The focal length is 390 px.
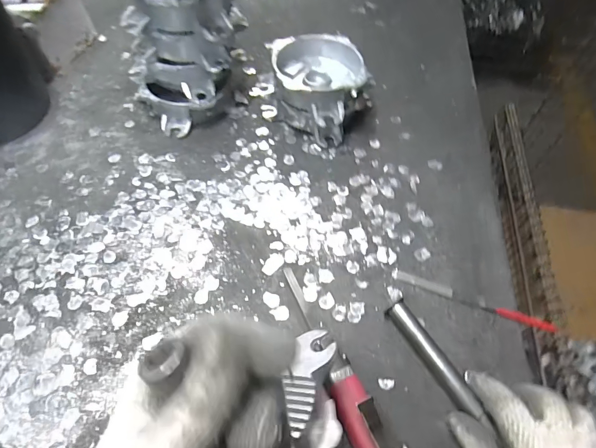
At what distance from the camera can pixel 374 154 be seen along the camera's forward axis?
0.564 metres

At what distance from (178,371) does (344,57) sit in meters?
0.530

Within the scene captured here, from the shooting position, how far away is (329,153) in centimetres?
55.8

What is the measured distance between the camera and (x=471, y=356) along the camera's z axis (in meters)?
0.400

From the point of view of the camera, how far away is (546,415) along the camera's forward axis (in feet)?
1.033

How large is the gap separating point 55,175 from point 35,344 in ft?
0.763

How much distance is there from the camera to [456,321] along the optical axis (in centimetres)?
42.2

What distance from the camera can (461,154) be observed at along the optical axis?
565 mm

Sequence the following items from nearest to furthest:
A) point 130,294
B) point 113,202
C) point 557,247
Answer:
point 130,294, point 113,202, point 557,247

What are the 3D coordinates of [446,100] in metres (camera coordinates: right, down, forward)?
(0.244, -0.202, 0.638)

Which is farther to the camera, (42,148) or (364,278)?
(42,148)

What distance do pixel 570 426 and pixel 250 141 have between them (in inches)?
18.89

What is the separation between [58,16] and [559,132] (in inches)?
50.60

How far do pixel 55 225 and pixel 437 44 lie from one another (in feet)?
2.322

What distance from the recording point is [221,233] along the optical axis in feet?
1.558

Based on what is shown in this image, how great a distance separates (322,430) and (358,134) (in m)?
0.414

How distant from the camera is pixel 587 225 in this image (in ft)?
4.235

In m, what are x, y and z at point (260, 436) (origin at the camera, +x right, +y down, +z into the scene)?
(-0.018, 0.100, 0.183)

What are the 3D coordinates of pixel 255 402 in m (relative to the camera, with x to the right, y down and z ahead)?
(-0.021, 0.087, 0.189)

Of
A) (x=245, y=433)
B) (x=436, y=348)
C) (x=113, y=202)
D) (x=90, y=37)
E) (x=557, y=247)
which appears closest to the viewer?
(x=245, y=433)

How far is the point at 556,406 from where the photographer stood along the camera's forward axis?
31.9 cm

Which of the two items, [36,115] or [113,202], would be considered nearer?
[113,202]

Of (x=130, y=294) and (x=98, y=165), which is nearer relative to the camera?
(x=130, y=294)
